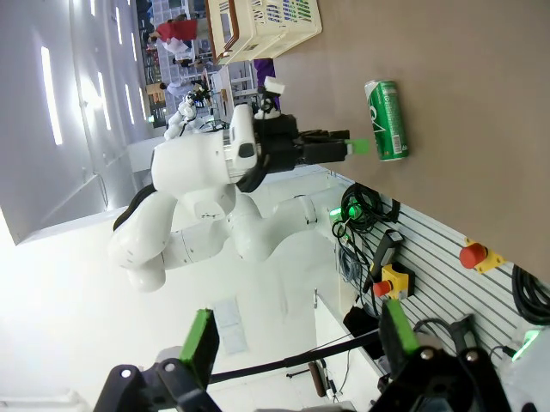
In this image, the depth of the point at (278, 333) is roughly 135.1 cm.
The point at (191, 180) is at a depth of 42.8 cm.
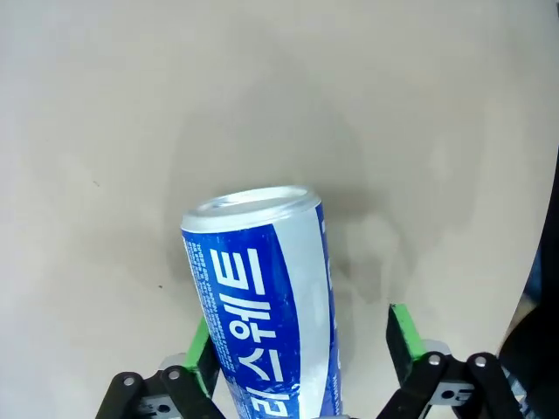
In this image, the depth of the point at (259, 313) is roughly 9.5 cm.
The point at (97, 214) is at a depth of 13.1 cm.
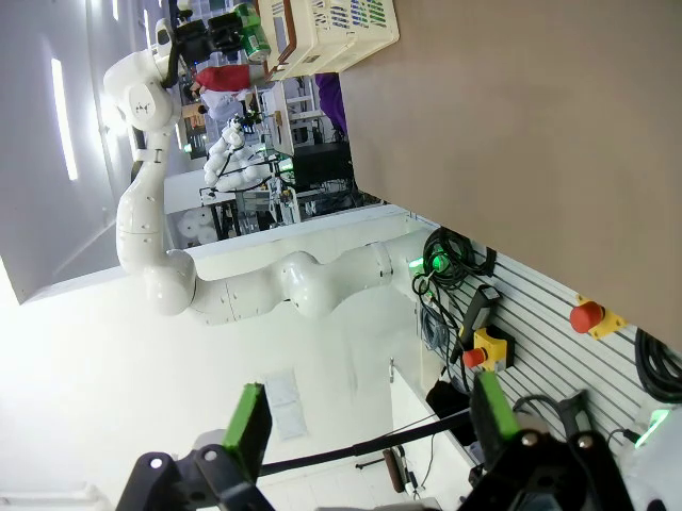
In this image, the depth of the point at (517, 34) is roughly 36.4 cm.
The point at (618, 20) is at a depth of 22.0 cm.
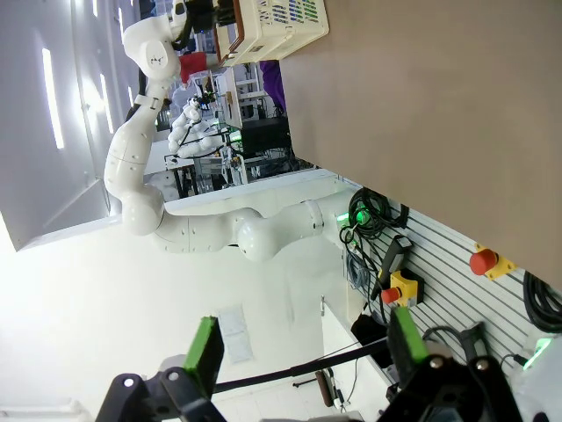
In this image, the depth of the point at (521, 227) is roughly 30.5 cm.
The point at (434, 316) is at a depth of 65.5 cm.
